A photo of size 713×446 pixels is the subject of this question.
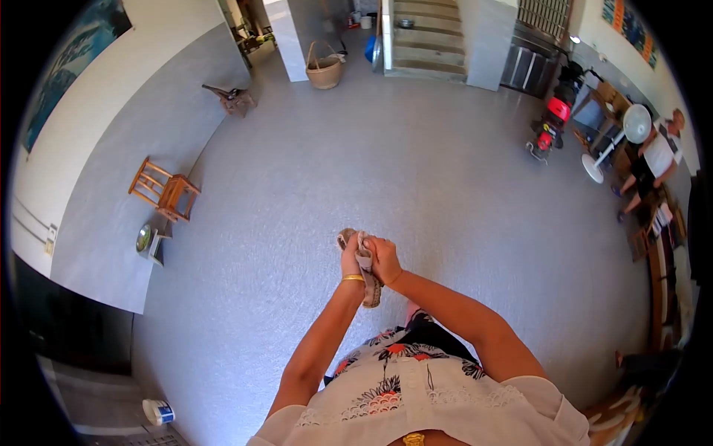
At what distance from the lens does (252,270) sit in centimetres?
133.7

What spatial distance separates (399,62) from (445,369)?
2.677m

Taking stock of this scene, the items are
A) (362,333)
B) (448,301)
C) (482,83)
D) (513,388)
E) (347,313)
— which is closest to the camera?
(513,388)

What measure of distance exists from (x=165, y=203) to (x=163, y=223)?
0.800ft

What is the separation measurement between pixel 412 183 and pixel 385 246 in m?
1.190

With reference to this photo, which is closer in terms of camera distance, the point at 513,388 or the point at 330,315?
the point at 513,388

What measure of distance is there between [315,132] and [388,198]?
36.67 inches

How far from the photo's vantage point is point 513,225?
1283 mm

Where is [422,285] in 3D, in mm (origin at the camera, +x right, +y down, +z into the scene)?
(113, 102, 380)

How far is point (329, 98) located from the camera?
6.491ft

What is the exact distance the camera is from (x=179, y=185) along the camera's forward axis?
138.5cm

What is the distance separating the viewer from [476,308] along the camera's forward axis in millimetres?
317

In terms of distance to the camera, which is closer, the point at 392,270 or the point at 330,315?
the point at 330,315

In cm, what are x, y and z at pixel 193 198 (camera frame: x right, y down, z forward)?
(-140.4, -24.6, 154.8)

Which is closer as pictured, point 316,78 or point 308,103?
point 316,78

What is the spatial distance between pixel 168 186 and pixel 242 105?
1131mm

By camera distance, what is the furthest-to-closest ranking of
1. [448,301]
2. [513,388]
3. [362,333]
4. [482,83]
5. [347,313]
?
[482,83]
[362,333]
[347,313]
[448,301]
[513,388]

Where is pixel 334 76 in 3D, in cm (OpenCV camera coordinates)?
(-23.1, -142.9, 181.8)

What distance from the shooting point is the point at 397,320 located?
3.701 feet

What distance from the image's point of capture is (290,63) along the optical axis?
1.822 m

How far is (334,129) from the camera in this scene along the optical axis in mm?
1821

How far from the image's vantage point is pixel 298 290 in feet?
4.109

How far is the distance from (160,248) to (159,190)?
492mm
